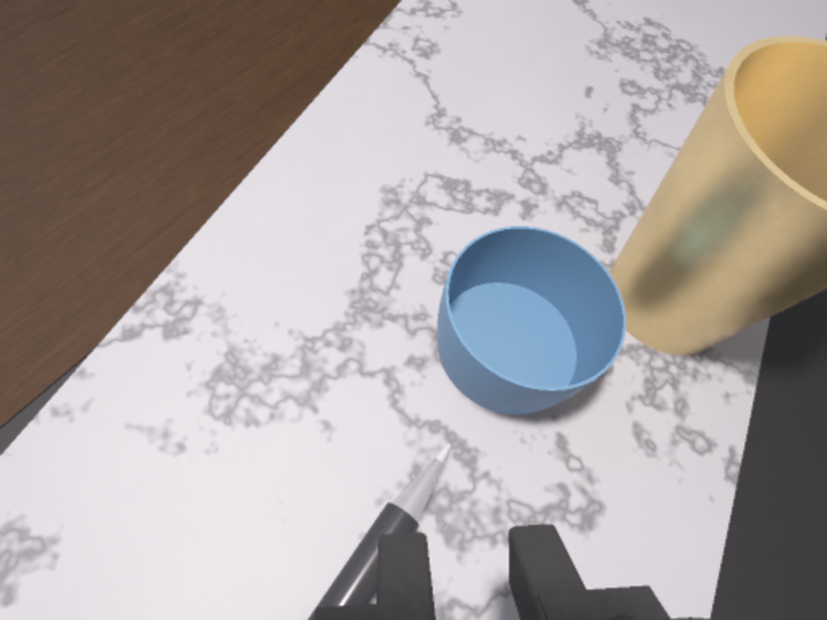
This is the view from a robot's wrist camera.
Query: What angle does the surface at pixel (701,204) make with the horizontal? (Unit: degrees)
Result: 84°
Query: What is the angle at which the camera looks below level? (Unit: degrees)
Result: 61°
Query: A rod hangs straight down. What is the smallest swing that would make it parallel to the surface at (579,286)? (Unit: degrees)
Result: 5°
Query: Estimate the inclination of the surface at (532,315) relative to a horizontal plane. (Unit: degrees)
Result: 0°
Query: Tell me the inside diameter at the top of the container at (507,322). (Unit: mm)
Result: 66 mm
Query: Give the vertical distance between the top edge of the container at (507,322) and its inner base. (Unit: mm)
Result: 36 mm
